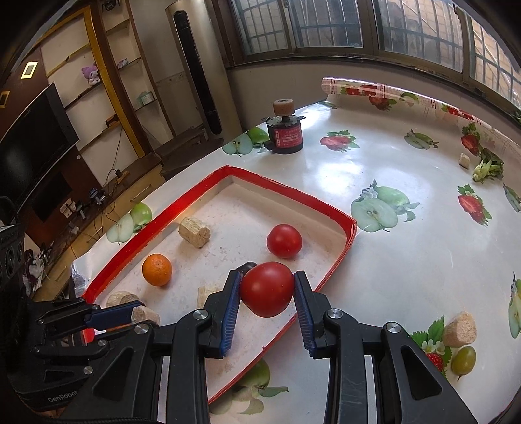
Prompt: If a vertical line is drawn on the image halfway between the small tan block seen at (142, 314) and the red tomato seen at (266, 287), is the small tan block seen at (142, 314) to its left or right?
(A) right
(B) left
Response: B

Prompt: Using clock directions with 12 straight ahead, is the small tan block seen at (142, 314) nearer 9 o'clock or 3 o'clock for someone behind the camera facing the same way?
(A) 3 o'clock
(B) 9 o'clock
Response: B

Prompt: Suppose both were swapped for identical balls at the same spots. Which ball would appear tinier, the small tan block seen at (142, 314) or the beige chunk seen at (194, 231)?
(A) the small tan block
(B) the beige chunk
Response: B

Prompt: Flicking between left and right images of a stereo camera here, which would appear to jump less: the red tomato seen at (266, 287) or the beige chunk seen at (194, 231)?
(A) the beige chunk
(B) the red tomato
Response: A

